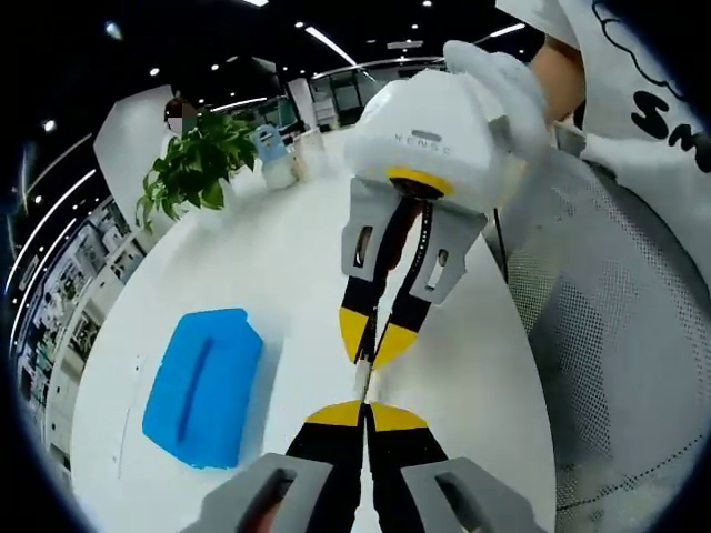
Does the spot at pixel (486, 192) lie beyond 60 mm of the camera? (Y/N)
Y.
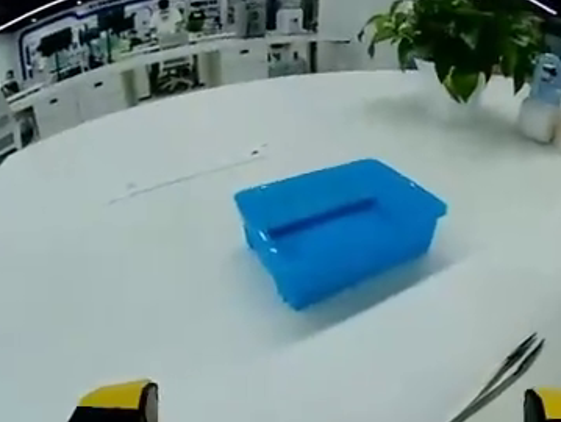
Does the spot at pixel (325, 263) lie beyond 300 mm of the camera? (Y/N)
N.
